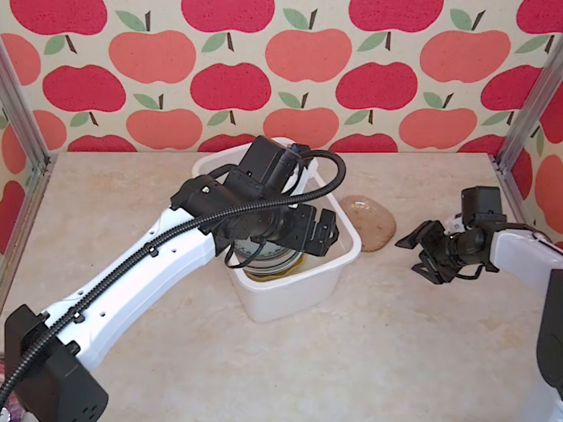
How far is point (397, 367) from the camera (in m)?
0.90
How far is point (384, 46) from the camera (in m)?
1.05
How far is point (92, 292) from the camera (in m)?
0.46
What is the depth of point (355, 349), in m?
0.92
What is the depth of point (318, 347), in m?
0.92
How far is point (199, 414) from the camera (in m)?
0.85
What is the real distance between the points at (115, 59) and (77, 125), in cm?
22.5
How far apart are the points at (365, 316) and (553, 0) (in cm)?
72.4
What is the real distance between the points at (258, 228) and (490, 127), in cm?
85.8
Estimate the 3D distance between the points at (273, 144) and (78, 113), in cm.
75.0
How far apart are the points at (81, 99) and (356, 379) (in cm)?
86.1
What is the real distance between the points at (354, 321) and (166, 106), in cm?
64.7
